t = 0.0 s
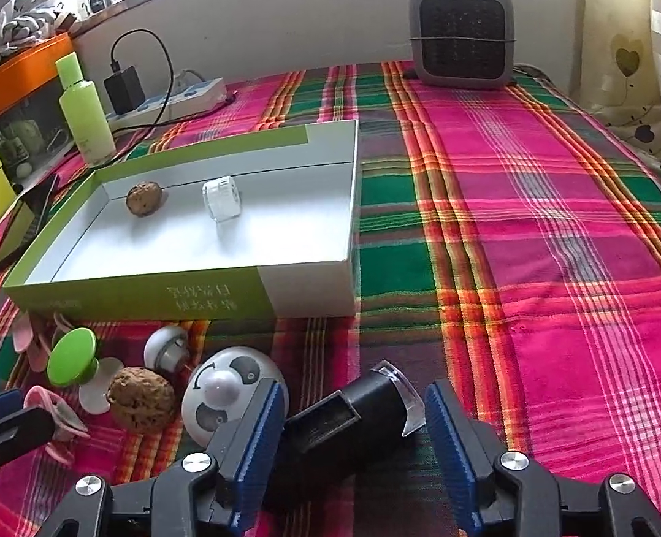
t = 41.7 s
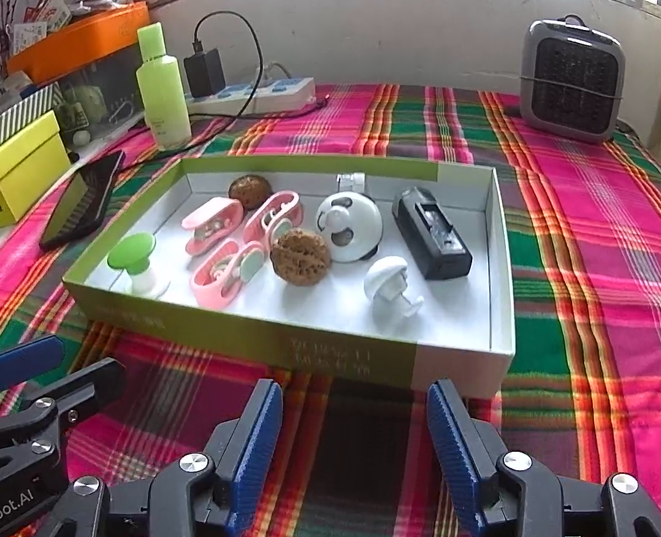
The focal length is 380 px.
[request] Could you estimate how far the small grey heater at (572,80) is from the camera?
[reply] Measured from the camera, the small grey heater at (572,80) is 11.8 inches away.
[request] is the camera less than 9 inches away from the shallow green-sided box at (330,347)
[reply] yes
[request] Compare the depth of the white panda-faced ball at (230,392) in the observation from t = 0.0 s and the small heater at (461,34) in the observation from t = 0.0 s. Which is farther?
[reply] Of the white panda-faced ball at (230,392) in the observation from t = 0.0 s and the small heater at (461,34) in the observation from t = 0.0 s, the more remote from the camera is the small heater.
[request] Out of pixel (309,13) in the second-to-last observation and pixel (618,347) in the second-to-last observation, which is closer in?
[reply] In the comparison between pixel (309,13) in the second-to-last observation and pixel (618,347) in the second-to-last observation, the closer to the camera is pixel (618,347) in the second-to-last observation.
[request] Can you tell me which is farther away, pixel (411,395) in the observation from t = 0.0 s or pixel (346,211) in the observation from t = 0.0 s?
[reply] Of pixel (411,395) in the observation from t = 0.0 s and pixel (346,211) in the observation from t = 0.0 s, the one sitting further away is pixel (346,211) in the observation from t = 0.0 s.
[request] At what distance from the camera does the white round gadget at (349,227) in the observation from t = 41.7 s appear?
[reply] The depth of the white round gadget at (349,227) in the observation from t = 41.7 s is 8.4 inches.
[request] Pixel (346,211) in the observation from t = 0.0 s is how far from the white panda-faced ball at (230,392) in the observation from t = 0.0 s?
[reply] The distance separating the white panda-faced ball at (230,392) in the observation from t = 0.0 s and pixel (346,211) in the observation from t = 0.0 s is roughly 5.3 inches.
